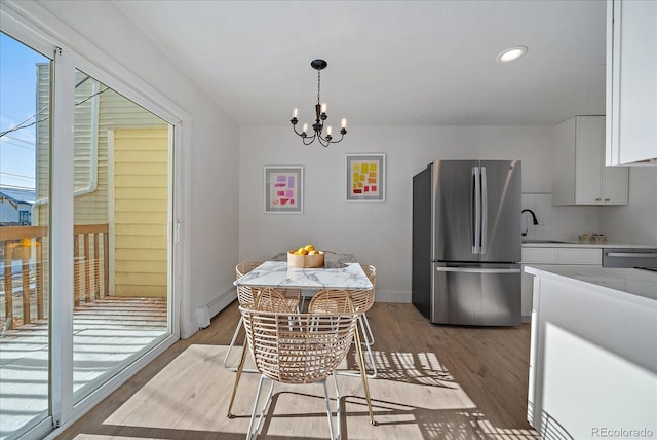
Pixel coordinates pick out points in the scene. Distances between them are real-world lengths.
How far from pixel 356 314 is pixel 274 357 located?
0.44 meters

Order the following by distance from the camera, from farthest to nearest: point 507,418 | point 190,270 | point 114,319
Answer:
point 190,270, point 114,319, point 507,418

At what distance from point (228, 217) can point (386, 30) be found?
2.82 m

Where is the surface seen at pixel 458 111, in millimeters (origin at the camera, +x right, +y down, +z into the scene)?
(1591, -1327, 3475)

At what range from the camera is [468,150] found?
13.1ft

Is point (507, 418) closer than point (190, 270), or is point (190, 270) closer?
point (507, 418)

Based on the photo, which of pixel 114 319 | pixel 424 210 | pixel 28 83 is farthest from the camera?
pixel 424 210

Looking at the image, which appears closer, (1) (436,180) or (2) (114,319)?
(2) (114,319)

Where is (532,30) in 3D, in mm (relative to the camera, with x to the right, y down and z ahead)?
(1406, -1306, 1956)

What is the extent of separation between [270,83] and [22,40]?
5.80 ft

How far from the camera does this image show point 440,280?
3.14 metres

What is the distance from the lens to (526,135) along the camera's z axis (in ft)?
12.8

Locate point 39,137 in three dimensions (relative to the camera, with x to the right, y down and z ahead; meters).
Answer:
(-1.49, -0.43, 1.47)

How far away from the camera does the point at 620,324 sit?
108 cm

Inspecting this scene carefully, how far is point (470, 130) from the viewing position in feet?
13.0

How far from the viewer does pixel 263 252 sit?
418 cm

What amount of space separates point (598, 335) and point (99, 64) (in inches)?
116

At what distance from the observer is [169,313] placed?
2.63 meters

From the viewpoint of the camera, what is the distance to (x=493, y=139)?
3.95m

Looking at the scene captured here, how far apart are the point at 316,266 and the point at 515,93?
2750 mm

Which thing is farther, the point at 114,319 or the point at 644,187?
the point at 644,187

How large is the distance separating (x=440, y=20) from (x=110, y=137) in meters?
2.36

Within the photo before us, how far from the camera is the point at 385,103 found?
10.7 ft
